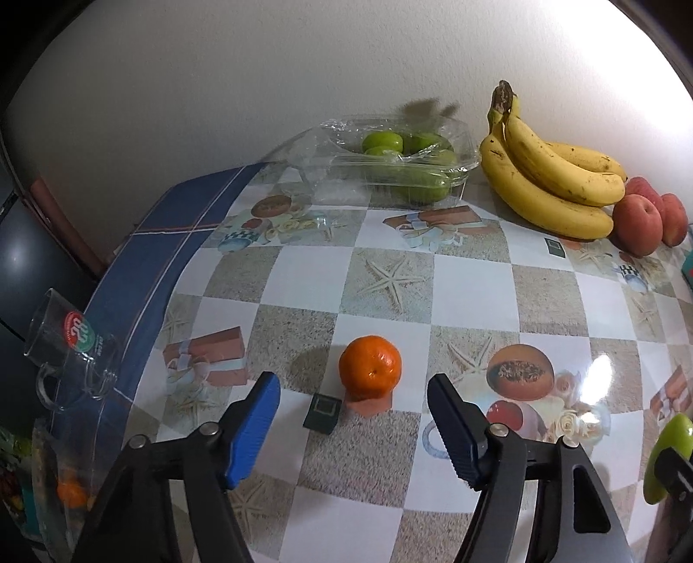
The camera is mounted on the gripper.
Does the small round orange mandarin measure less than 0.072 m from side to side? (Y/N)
Y
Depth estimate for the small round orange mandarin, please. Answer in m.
about 0.141 m
